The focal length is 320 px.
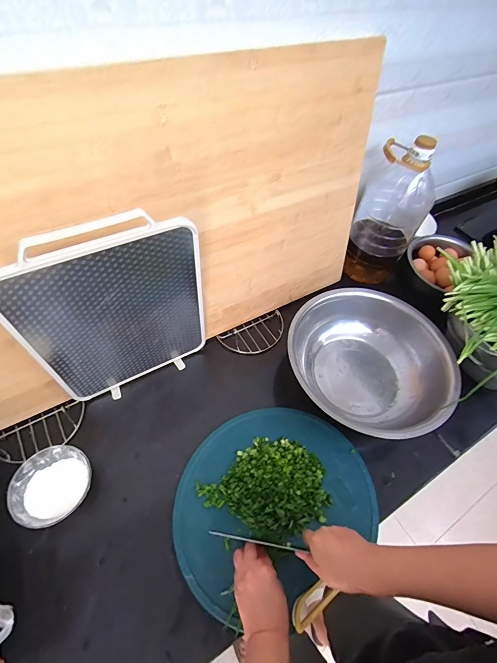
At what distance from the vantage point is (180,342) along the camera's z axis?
68.4cm

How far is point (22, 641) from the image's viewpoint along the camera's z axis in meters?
0.45

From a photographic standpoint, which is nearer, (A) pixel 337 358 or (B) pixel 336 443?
(B) pixel 336 443

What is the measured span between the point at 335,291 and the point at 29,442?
27.72 inches

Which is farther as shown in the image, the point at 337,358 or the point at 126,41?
the point at 337,358

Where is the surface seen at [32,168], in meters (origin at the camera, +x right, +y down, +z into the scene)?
(-0.272, -0.205, 0.403)

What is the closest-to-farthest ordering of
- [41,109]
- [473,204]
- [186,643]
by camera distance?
[41,109] < [186,643] < [473,204]

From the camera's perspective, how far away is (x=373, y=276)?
2.980ft

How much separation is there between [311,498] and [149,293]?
450mm

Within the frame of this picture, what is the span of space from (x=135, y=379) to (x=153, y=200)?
0.38 metres

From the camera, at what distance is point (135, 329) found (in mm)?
570

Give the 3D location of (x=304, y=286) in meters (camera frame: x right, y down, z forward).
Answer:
(0.144, -0.117, 0.823)

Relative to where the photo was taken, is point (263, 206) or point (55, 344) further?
point (263, 206)

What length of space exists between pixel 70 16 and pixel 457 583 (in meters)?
0.73

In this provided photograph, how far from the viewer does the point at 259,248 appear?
0.67 m

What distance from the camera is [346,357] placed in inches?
29.85

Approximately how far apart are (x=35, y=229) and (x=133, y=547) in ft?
1.71

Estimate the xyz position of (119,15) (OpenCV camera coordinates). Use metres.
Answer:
(-0.149, -0.364, 0.368)

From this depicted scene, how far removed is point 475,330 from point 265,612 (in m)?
0.60

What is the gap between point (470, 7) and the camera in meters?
0.60

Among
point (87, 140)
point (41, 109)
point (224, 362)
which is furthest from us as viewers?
point (224, 362)

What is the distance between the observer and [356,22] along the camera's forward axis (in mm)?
515

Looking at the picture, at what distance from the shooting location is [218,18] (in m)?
0.41
